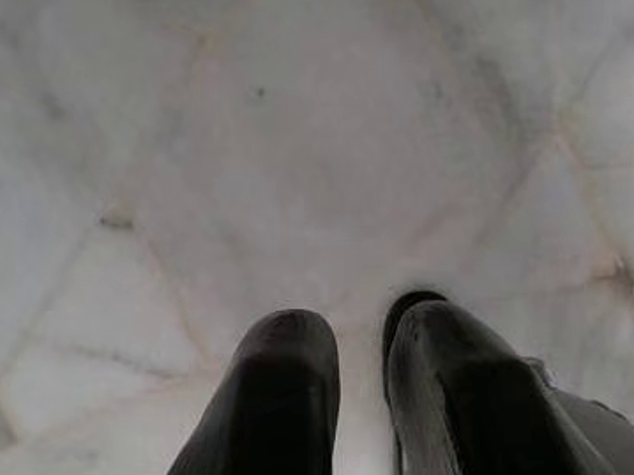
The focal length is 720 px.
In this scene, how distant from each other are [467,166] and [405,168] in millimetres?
56

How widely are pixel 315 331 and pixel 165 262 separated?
0.592 metres

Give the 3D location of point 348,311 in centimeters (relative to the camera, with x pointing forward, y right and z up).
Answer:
(65.9, 2.9, -6.9)

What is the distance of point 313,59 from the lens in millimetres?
679

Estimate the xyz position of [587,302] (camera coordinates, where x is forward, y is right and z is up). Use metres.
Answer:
(0.641, 0.244, -0.059)

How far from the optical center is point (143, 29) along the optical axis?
69.4 centimetres

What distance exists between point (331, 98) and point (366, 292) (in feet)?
0.606

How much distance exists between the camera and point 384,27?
676 millimetres

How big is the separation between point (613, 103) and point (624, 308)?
0.611ft

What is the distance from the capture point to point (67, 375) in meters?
0.676

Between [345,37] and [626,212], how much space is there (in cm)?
30.3

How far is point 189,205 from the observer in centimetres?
67.8

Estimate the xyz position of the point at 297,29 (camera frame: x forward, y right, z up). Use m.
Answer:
(0.682, -0.019, 0.196)

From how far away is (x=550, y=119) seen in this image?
2.159ft

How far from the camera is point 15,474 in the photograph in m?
0.674

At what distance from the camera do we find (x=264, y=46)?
0.683 metres

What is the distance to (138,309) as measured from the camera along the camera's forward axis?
0.675m

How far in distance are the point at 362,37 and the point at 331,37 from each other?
0.030 m
